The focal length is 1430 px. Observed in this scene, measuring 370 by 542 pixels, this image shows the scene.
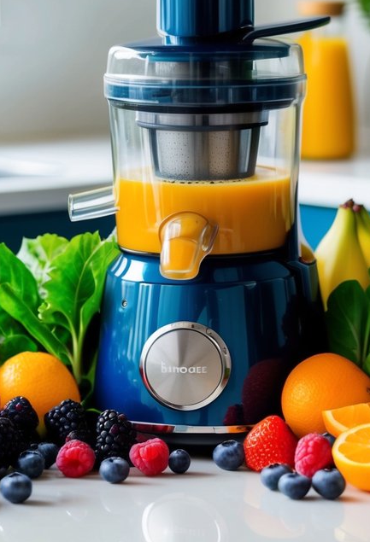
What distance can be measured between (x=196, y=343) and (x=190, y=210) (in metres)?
0.12

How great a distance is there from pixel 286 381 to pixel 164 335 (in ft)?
0.38

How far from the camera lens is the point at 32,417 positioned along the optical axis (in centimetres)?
124

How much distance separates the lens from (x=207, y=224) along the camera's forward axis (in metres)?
1.27

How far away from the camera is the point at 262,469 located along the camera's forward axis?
1.20m

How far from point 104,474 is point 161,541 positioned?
0.15m

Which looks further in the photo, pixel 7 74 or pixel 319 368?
pixel 7 74

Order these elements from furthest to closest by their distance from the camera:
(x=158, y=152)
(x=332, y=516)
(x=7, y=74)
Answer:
(x=7, y=74), (x=158, y=152), (x=332, y=516)

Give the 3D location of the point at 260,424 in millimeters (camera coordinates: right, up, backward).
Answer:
(64, -130, -1224)

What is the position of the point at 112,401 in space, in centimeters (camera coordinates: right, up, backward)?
(-7, -12, -131)

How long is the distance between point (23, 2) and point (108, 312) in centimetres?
243

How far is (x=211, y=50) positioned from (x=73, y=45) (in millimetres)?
2515

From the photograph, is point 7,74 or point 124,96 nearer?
point 124,96

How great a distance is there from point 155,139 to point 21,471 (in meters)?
0.32

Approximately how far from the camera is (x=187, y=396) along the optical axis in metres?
1.26

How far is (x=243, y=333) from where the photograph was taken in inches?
49.9

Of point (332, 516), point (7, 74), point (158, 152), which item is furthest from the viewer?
point (7, 74)

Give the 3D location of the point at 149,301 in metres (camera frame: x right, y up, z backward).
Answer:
(-0.03, -0.03, -1.27)

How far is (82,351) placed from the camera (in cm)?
138

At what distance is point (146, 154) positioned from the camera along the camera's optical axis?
1.30m

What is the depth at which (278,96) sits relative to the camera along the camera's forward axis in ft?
4.23

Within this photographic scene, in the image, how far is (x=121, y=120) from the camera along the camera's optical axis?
4.33 ft
